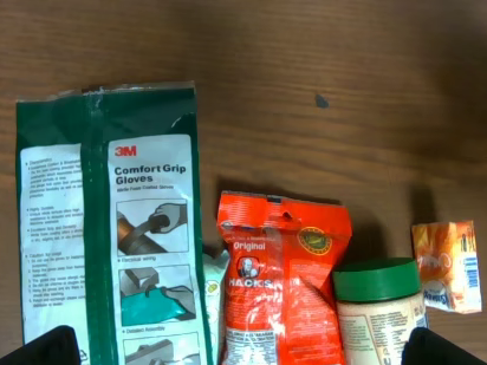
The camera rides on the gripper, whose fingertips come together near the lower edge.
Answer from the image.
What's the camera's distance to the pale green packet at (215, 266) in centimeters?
Approx. 29.0cm.

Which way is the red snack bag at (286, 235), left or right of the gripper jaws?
Right.

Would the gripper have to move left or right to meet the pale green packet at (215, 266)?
Left.

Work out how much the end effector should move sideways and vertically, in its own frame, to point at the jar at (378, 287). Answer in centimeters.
Right 10.3cm and down 10.1cm.

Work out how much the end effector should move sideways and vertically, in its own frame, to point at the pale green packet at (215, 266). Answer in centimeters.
Left 1.7cm and down 9.1cm.

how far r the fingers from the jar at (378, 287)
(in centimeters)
Approx. 21.4cm.

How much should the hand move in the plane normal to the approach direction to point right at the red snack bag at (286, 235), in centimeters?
Right 3.8cm and down 7.7cm.

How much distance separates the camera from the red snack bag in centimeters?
Approx. 30.2cm.

